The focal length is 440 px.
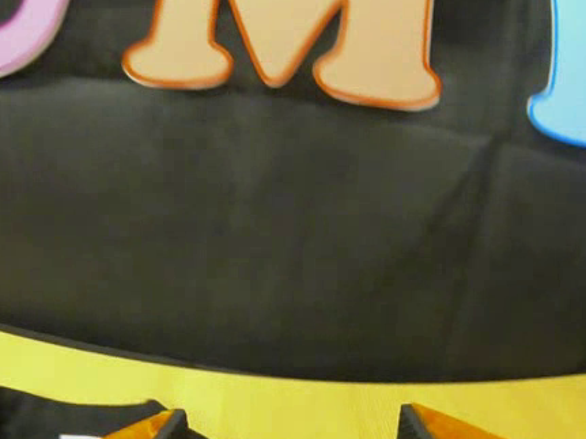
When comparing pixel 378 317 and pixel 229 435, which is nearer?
pixel 229 435

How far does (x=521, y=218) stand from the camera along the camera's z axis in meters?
0.433

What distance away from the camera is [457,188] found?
42.1 centimetres

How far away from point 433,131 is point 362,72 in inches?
3.77

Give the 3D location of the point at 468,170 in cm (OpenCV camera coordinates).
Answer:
(18.1, -5.8, 41.7)

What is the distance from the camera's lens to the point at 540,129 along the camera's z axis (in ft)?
1.330

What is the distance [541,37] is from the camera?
0.377 meters

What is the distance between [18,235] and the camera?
42.6 centimetres

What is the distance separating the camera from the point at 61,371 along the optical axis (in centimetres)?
40.0

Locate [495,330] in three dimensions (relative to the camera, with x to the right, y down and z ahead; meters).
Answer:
(0.252, 0.156, 0.477)

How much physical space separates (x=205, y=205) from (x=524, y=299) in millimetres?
394

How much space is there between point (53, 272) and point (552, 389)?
2.175 feet

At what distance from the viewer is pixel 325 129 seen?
40.8 cm

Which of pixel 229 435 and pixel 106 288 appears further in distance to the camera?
pixel 106 288

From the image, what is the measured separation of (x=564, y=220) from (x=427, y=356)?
0.251m

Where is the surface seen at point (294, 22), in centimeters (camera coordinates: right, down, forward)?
(0.1, -21.7, 37.8)

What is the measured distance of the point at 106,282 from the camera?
44.9 cm

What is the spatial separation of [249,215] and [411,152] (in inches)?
7.05

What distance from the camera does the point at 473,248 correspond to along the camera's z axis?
442mm

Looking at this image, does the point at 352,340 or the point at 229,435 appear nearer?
the point at 229,435

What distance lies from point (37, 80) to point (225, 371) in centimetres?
44.4
